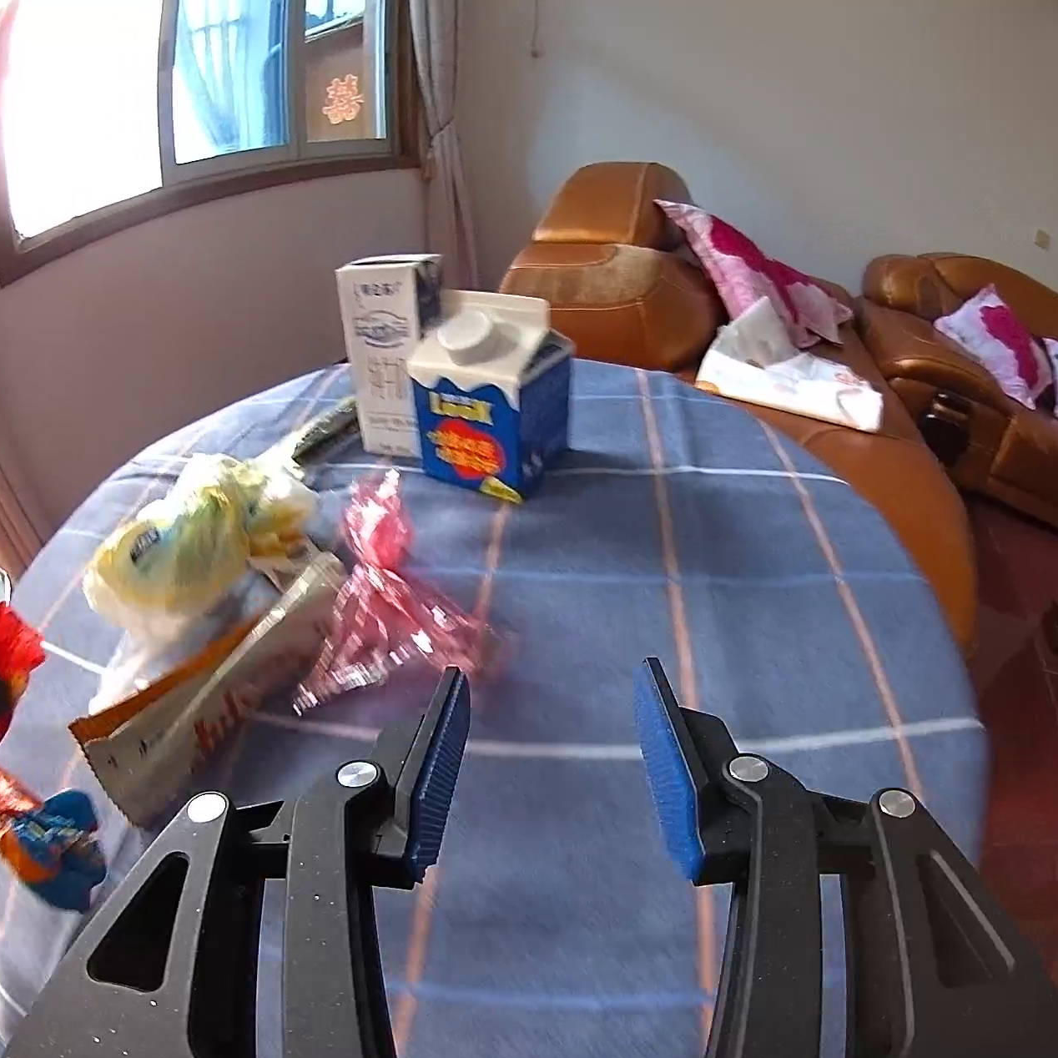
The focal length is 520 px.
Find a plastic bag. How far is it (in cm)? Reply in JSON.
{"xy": [387, 619], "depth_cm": 19.6}
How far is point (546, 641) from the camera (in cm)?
22.1
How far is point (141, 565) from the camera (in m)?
0.17
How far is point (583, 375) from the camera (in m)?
0.42
